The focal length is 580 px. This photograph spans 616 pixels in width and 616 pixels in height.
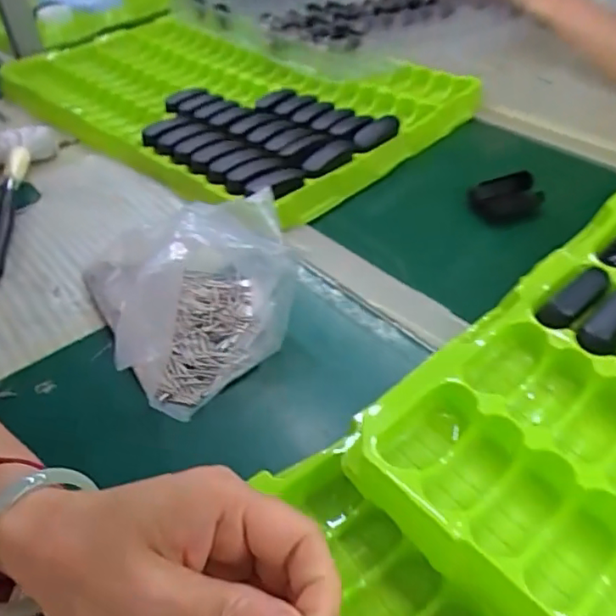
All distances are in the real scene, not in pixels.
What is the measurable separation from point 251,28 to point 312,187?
394 millimetres

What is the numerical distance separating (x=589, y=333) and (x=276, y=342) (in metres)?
0.22

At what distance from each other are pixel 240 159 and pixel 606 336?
38.3 cm

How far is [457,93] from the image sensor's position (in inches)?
28.43

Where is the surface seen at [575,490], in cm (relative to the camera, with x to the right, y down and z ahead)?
(14.2, 9.7, 30.8)

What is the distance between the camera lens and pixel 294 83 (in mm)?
775

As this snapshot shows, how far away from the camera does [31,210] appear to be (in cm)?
60.7

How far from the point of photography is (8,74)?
0.81 m

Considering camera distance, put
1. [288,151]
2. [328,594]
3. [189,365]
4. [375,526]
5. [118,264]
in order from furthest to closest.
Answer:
[288,151] > [118,264] > [189,365] > [375,526] > [328,594]

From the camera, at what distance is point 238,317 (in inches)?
18.55

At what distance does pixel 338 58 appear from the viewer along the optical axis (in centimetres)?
74.0

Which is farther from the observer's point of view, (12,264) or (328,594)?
(12,264)

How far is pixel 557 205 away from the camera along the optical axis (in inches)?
27.39

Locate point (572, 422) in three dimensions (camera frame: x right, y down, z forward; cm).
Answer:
(15.9, 6.8, 34.8)

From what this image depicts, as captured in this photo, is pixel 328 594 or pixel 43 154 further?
pixel 43 154

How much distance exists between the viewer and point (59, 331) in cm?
47.1

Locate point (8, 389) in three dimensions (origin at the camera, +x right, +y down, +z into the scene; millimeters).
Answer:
(-223, 60, 434)

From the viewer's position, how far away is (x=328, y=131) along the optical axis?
64.1 cm

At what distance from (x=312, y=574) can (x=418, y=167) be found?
1.754 ft

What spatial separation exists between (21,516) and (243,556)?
8.8 centimetres

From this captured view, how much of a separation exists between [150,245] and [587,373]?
340mm

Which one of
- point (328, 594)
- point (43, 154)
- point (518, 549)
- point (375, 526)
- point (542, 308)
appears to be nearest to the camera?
point (328, 594)

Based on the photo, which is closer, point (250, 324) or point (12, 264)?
point (250, 324)
